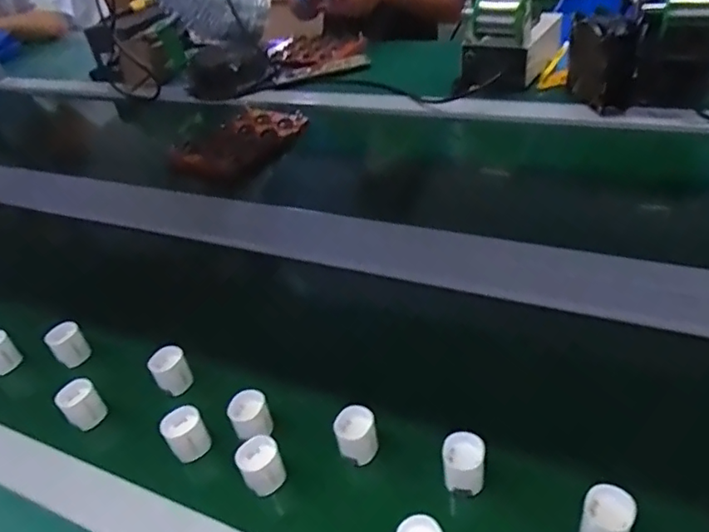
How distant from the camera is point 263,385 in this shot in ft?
1.796

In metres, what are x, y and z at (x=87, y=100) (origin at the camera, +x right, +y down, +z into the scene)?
(-0.609, -0.378, 1.293)

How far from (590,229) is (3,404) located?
99.4 centimetres

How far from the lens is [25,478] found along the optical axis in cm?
47.0

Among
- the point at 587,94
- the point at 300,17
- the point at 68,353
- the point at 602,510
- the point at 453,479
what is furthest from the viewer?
the point at 300,17

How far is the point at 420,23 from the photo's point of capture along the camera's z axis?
1.289m

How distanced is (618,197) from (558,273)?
57.0 cm

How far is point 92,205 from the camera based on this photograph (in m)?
0.852

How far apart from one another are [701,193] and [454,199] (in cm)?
61.0

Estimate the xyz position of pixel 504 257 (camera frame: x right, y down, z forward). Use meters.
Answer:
(0.160, -0.009, 0.607)

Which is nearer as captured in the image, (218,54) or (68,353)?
(68,353)

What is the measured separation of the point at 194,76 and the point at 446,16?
0.579 m

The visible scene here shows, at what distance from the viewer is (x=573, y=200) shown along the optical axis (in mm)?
1081

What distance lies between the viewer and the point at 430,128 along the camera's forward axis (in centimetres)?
138.5

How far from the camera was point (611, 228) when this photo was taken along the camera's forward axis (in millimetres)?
1098

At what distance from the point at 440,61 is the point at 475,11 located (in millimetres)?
248

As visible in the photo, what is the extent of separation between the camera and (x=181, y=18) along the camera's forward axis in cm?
98.8

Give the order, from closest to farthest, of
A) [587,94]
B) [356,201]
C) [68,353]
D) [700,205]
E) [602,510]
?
[602,510]
[68,353]
[587,94]
[700,205]
[356,201]

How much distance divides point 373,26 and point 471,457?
1.047m

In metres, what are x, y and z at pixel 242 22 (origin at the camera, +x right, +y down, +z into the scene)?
(-0.200, -0.436, 1.012)

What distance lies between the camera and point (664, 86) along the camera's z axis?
78.7 centimetres

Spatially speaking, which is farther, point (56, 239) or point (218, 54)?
point (218, 54)

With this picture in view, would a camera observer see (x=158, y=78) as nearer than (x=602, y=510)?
No
